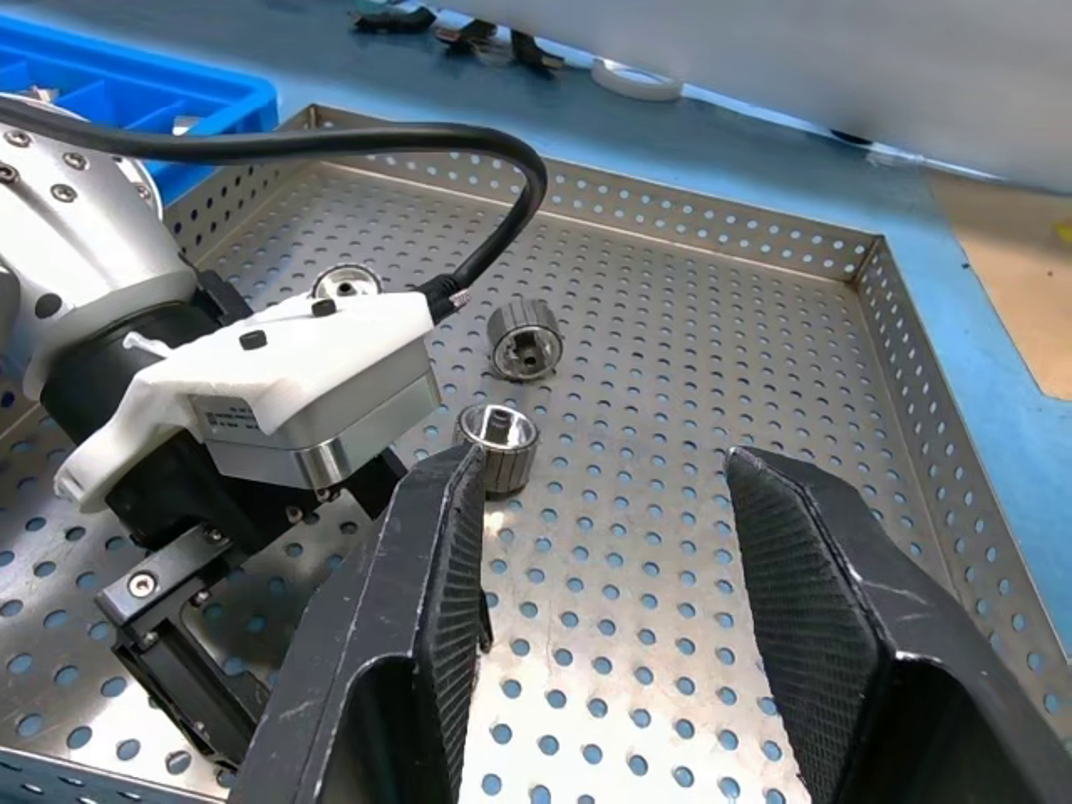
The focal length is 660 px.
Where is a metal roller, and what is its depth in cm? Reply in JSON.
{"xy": [496, 427], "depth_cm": 26.1}
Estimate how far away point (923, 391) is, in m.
0.337
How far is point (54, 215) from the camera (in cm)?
15.7
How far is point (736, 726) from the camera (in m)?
0.211
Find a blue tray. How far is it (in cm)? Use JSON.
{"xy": [113, 84], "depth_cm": 41.3}
